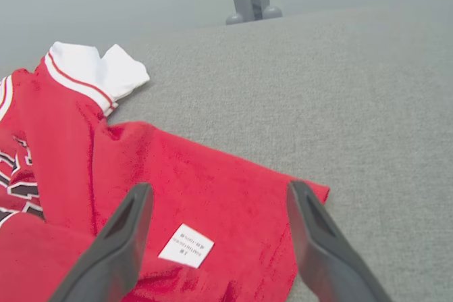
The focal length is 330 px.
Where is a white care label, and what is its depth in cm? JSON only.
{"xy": [187, 248], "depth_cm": 20.8}
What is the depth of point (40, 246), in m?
0.185
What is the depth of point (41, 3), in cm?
68.2
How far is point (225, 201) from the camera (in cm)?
22.6
